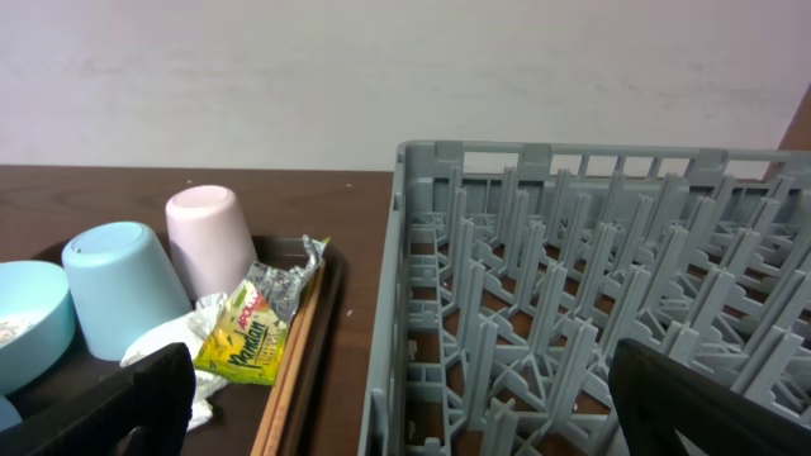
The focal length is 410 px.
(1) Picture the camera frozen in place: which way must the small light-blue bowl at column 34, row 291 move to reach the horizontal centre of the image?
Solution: right
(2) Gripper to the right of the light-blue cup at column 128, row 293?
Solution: yep
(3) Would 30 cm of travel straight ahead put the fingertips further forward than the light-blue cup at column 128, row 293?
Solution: yep
